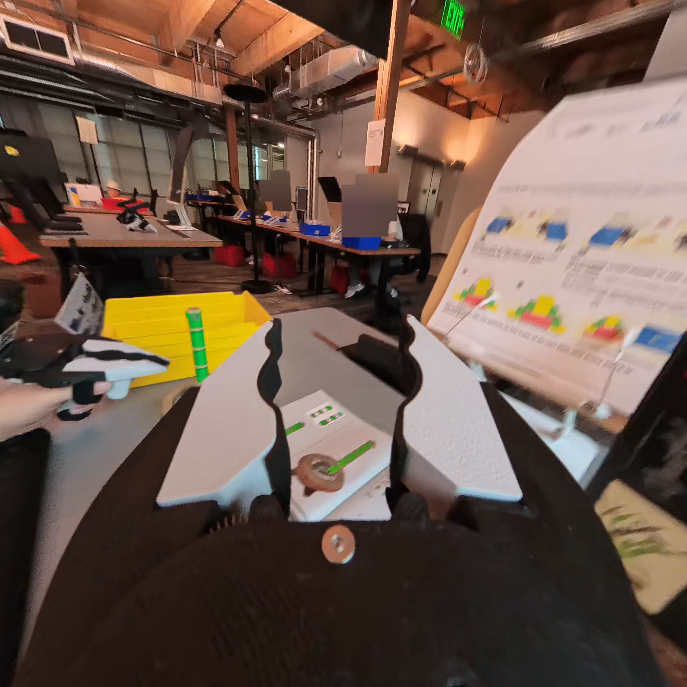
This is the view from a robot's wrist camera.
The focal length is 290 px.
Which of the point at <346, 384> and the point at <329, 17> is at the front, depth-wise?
the point at <346, 384>
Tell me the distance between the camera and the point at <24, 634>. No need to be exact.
22 cm
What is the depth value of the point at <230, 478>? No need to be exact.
6 cm
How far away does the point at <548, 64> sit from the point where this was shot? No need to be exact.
443 cm
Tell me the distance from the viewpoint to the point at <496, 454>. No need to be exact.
7 cm
